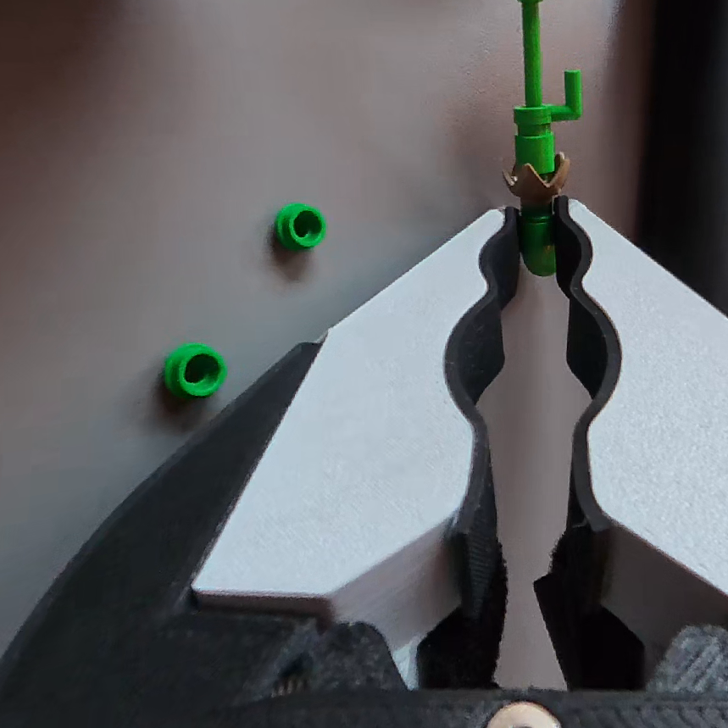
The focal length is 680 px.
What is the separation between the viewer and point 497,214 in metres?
0.12

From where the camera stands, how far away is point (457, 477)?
0.08 m

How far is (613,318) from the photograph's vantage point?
9.3 centimetres

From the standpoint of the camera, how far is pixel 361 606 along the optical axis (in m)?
0.07

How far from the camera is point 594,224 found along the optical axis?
0.372 feet

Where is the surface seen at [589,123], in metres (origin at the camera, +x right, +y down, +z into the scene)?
(0.060, -0.065, 0.168)

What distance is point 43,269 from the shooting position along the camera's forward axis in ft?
0.32

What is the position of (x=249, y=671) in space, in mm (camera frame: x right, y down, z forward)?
(-8, 25, 67)

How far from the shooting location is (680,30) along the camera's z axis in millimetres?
181

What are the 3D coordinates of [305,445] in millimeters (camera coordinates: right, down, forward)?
(-6, 9, 86)

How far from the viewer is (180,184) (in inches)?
4.19

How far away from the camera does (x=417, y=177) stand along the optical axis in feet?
0.44
